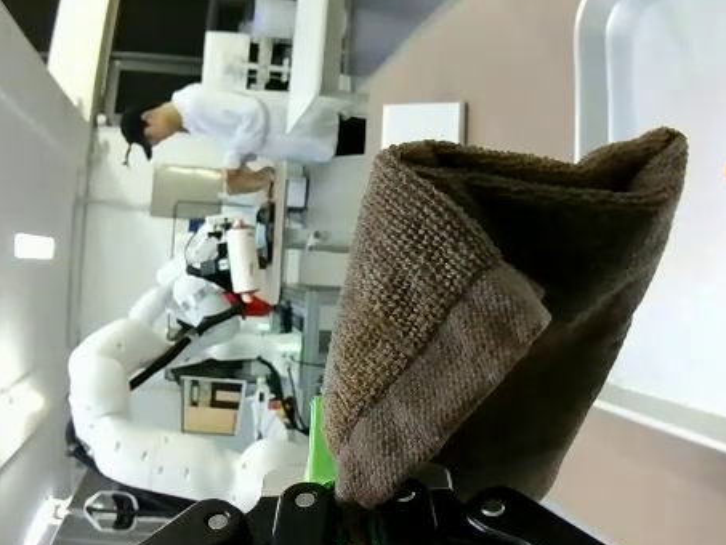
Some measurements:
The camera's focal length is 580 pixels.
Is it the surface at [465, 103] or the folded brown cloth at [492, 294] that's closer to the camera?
the folded brown cloth at [492, 294]

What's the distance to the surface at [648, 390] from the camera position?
405 millimeters

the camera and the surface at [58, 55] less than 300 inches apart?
yes

